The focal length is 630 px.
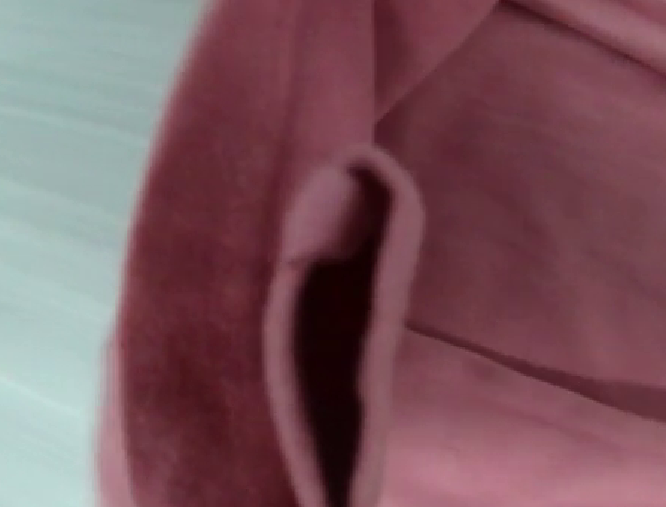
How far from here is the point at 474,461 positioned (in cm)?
18.8

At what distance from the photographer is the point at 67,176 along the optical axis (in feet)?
0.65

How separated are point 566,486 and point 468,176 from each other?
105 mm

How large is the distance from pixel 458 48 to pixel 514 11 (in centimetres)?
2.7

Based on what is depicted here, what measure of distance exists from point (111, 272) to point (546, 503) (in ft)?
0.53

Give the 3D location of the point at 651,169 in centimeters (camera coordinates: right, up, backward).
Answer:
(10.9, 3.1, -19.2)

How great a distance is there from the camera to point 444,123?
0.633ft

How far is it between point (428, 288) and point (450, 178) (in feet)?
0.11

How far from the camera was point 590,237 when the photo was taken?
191mm

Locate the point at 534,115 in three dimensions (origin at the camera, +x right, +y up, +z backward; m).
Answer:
(0.066, 0.046, -0.193)

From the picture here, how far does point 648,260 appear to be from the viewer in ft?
0.62

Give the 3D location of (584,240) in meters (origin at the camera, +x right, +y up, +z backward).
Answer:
(0.081, 0.006, -0.191)

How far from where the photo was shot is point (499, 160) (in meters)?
0.19

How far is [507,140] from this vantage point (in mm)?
193

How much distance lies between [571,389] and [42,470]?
18.2cm

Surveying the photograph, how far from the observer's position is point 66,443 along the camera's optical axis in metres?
0.19

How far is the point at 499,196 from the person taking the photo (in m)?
0.19
